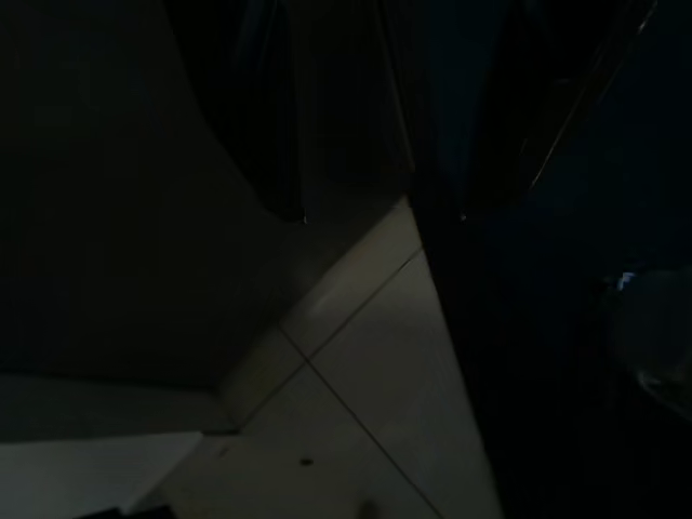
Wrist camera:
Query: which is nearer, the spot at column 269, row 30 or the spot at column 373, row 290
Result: Should be the spot at column 269, row 30.
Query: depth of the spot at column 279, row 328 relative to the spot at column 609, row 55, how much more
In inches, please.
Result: It's 27.7 inches deeper.
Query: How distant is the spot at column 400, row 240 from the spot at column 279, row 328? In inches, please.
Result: I get 10.4 inches.
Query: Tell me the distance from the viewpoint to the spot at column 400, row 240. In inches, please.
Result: Looks like 28.8 inches.
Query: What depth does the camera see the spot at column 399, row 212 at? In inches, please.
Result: That's 29.2 inches.
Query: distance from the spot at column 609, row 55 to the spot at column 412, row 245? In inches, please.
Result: Somewhere around 26.3 inches.
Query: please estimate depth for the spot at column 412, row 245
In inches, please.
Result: Around 28.5 inches.
